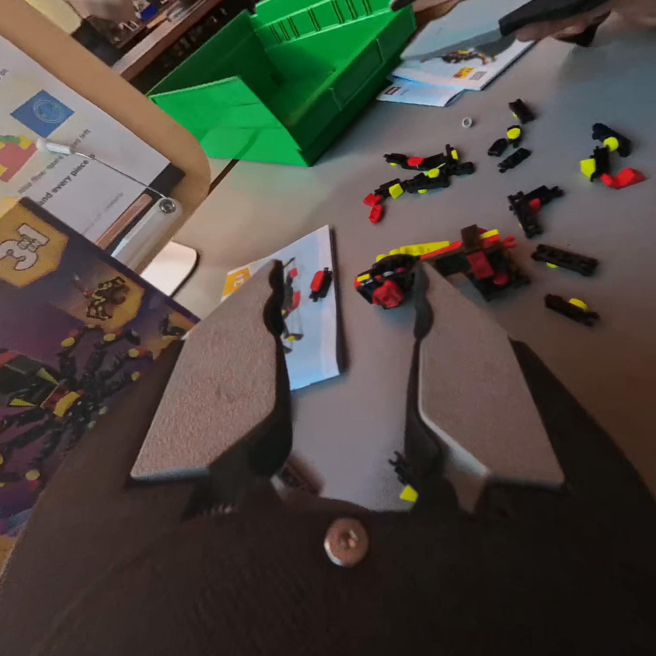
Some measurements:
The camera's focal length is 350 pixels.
The distance from the camera to the toy box near x=22, y=353 is 19.1 cm.
The distance from the camera to the instruction booklet near x=322, y=330 is 22.1 cm.
The distance from the camera to the printed sheet near x=45, y=104 is 26.1 cm.
The distance from the camera to pixel x=562, y=265 is 16.3 cm.
The distance from the camera to the green bin near x=295, y=95 is 48.3 cm.
The distance from the camera to pixel x=628, y=483 is 6.0 cm.
From where the picture was taken, pixel x=177, y=353 is about 9.1 cm away.
Depth-wise, pixel x=451, y=214 exceeds pixel x=223, y=471 by 15.6 cm.
